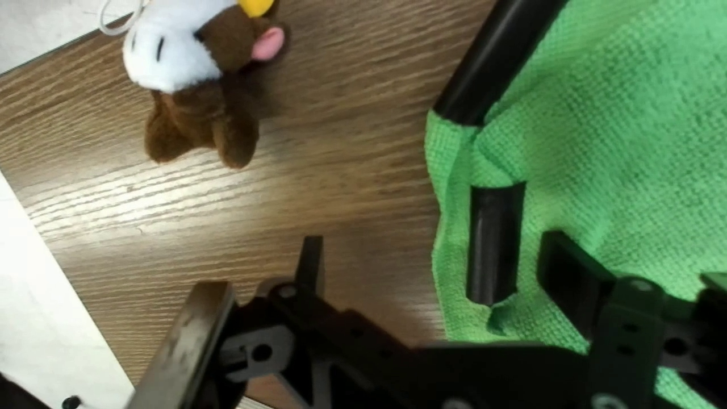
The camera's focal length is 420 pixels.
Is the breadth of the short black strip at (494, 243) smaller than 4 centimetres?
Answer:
Yes.
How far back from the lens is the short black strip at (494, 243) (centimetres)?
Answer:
15.4 centimetres from the camera.
